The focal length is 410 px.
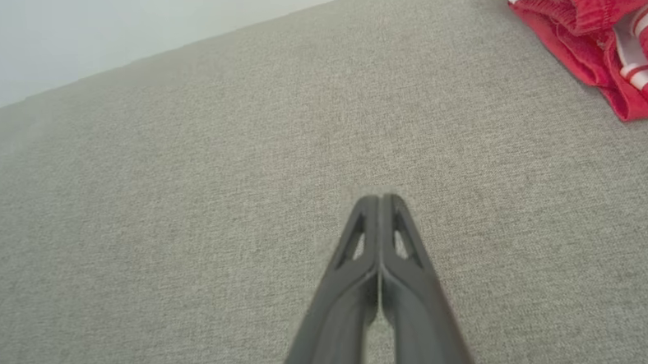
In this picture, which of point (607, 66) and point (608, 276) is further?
point (607, 66)

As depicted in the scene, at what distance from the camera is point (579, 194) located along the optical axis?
16.0 cm

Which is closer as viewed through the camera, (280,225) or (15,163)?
(280,225)

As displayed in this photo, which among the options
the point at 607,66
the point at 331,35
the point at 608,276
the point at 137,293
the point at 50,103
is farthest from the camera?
the point at 50,103

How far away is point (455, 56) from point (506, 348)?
18.8 centimetres

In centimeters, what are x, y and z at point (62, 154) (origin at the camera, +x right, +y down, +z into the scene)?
(-20.2, -2.1, 34.7)

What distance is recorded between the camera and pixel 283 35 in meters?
0.385

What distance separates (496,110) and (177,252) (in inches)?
7.36

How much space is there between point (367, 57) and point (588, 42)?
0.478 ft

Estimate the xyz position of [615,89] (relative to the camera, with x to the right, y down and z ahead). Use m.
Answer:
(0.145, -0.047, 0.180)

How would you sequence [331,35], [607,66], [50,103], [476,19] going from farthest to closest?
[50,103] > [331,35] > [476,19] > [607,66]

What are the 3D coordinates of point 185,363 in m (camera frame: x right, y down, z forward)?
(-0.060, 0.080, 0.184)

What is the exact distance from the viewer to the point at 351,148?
0.751ft

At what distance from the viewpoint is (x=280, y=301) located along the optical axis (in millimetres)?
184

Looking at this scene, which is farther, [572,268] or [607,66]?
[607,66]

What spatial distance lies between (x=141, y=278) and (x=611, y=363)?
0.218 meters

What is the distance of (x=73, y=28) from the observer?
699mm

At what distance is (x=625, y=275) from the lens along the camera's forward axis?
13.3cm

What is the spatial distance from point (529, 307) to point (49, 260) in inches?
10.52

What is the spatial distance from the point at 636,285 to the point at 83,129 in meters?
0.405

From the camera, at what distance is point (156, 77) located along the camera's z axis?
0.409 meters

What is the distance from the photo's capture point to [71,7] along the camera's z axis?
680 millimetres

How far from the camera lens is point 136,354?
0.646 ft
